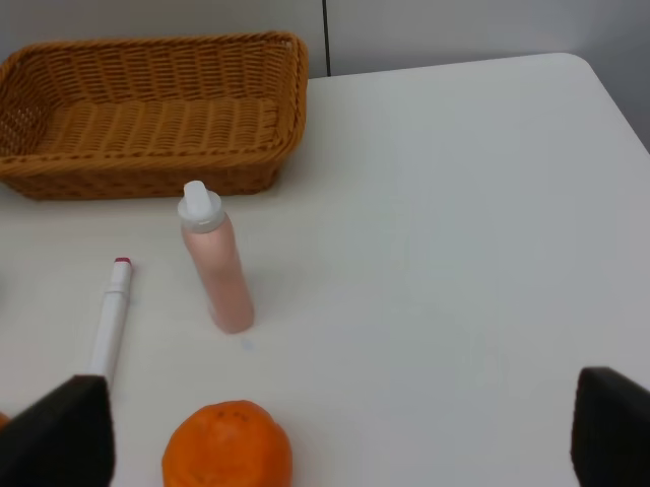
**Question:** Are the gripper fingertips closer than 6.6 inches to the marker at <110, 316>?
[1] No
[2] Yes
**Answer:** 1

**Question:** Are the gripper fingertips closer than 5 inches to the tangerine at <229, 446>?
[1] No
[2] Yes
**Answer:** 1

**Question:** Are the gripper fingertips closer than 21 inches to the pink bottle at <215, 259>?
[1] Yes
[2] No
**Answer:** 1

